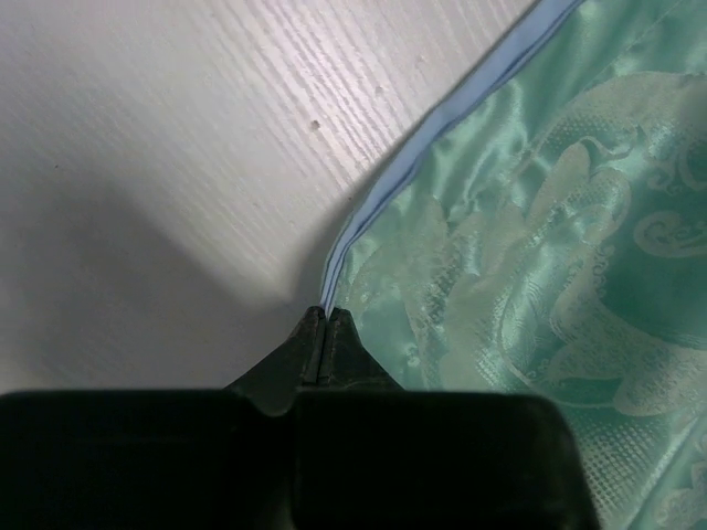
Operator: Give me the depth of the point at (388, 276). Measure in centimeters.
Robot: 16.3 cm
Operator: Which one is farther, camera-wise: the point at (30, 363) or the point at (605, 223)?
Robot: The point at (605, 223)
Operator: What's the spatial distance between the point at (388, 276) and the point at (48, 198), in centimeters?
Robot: 11.3 cm
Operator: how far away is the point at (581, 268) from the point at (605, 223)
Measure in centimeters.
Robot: 2.1 cm
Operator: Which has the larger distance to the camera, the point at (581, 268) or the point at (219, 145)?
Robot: The point at (581, 268)
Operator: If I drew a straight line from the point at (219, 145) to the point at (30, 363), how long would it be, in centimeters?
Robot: 9.5 cm
